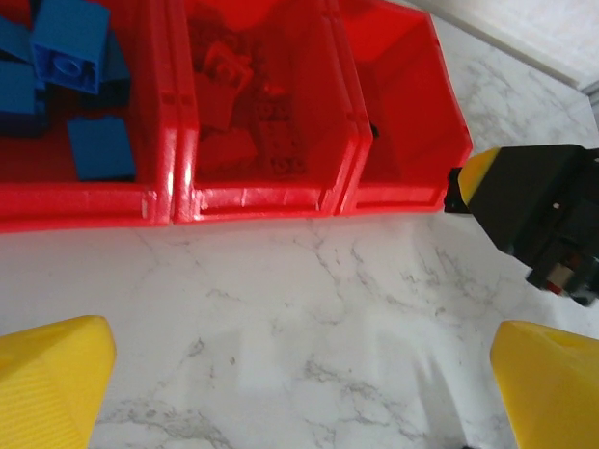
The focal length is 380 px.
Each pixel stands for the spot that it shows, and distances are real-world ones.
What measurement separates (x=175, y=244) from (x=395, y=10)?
0.891 feet

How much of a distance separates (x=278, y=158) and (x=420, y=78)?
0.546 ft

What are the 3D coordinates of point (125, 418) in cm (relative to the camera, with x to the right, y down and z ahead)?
(-10.1, 11.3, 21.9)

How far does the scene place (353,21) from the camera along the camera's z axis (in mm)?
328

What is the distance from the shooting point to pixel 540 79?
0.591 metres

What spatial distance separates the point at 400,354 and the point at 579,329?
279mm

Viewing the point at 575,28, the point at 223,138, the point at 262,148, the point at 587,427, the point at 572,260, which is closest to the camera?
the point at 587,427

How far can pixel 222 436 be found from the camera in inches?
9.43

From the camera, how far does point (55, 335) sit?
8.0 cm

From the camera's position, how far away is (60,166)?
239 millimetres

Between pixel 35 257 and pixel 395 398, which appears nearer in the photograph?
pixel 35 257

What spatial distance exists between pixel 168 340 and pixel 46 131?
0.156 meters

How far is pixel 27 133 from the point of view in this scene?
0.752 feet

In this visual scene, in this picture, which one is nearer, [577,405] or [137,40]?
[577,405]

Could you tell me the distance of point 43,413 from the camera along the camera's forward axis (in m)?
0.072

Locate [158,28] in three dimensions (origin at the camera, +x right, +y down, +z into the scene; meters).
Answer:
(-0.081, -0.112, 0.213)

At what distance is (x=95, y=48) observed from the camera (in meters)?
0.205

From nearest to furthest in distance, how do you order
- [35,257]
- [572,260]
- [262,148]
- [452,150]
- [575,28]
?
[572,260] → [35,257] → [262,148] → [452,150] → [575,28]

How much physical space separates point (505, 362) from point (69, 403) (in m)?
0.098

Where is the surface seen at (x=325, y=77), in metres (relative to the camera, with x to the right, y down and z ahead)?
(0.019, -0.108, 0.276)

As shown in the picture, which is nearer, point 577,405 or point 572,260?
point 577,405

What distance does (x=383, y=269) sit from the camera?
0.337m
